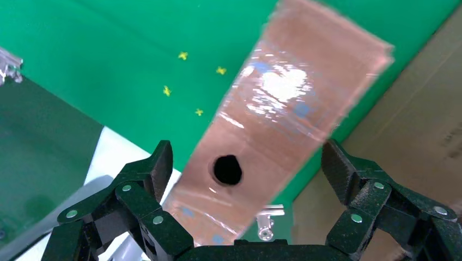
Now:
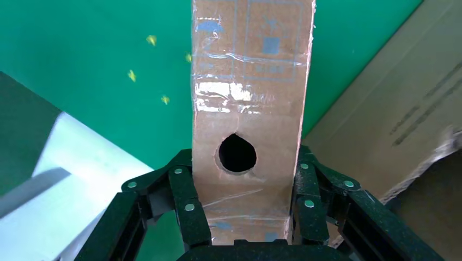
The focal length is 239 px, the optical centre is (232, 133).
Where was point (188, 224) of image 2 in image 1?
on the gripper
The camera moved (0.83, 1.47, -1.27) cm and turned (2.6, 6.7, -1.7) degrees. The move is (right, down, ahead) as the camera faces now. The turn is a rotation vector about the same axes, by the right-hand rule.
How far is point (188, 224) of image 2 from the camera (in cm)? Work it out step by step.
Match in image 1: it moves with the camera, so can't triangulate
Estimated depth ≈ 8.5 cm
